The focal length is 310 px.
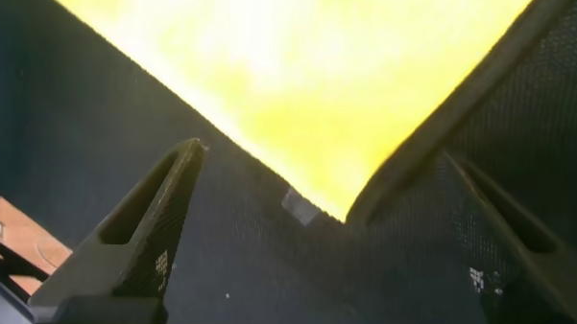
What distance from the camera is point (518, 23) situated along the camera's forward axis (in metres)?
0.102

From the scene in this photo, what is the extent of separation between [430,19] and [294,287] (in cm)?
14.7

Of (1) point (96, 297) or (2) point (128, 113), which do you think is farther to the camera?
(2) point (128, 113)

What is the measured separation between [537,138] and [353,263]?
95 mm

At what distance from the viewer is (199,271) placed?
0.662 ft

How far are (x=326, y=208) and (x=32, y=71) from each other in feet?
0.660

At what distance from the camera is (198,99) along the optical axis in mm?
152

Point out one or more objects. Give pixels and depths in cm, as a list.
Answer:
- yellow towel (311, 86): 13.1 cm

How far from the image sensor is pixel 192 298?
0.701 ft

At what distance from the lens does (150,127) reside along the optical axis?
17.5 centimetres

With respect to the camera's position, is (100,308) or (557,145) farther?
(557,145)

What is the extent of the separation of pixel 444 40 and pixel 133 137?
0.543ft

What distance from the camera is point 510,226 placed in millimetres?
88

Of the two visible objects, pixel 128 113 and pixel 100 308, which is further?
pixel 128 113

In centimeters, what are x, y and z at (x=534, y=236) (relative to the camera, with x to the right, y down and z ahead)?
(6.6, 2.0, 8.3)

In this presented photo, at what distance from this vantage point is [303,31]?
4.91 inches

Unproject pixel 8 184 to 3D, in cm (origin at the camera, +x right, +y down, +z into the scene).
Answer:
(-22.7, 1.8, 25.0)

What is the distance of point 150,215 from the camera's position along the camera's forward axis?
0.088 metres
